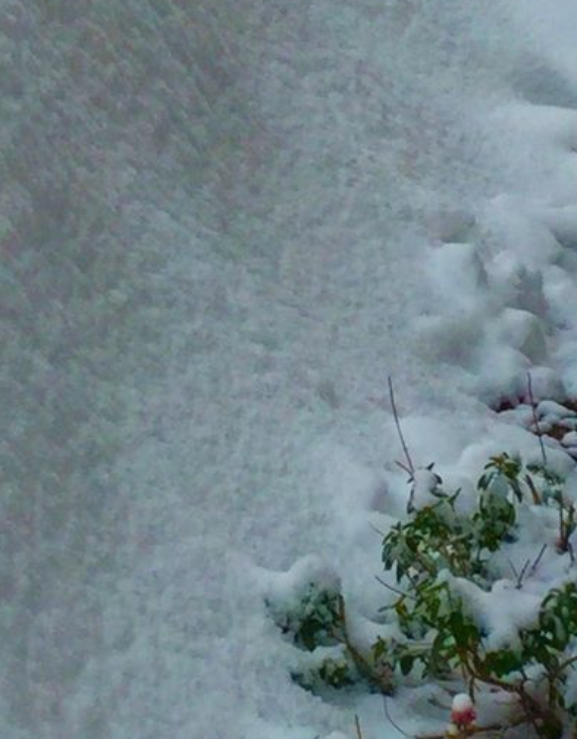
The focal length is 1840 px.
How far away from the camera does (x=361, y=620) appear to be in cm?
257

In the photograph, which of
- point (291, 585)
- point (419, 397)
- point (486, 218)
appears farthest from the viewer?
point (486, 218)

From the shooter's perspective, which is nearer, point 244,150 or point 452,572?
point 452,572

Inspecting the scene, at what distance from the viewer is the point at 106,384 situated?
2629mm

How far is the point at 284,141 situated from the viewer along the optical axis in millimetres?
3410

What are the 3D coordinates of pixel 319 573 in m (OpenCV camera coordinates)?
(0.04, 0.28, 2.52)

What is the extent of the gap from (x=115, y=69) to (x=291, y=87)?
530 millimetres

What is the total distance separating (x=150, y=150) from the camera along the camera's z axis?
308 cm

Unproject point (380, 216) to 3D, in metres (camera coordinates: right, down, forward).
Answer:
(0.17, -0.28, 3.40)

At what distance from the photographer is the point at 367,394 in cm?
298

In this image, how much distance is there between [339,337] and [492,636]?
2.30 ft

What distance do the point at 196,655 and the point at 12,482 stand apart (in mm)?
329

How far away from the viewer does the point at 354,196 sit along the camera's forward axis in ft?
11.2

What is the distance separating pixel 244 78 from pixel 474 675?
1418 mm

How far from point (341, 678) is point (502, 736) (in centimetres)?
23

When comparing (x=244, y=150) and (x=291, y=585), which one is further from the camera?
(x=244, y=150)

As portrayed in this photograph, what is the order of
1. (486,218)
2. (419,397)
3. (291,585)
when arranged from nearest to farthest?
(291,585) < (419,397) < (486,218)

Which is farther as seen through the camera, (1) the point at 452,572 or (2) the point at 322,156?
(2) the point at 322,156

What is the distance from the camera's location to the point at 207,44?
3412mm

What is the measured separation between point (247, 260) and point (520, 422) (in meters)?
0.55

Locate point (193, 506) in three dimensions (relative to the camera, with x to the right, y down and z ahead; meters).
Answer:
(-0.13, 0.19, 2.59)

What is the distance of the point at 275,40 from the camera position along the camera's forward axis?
3.61m

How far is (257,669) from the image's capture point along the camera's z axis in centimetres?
243
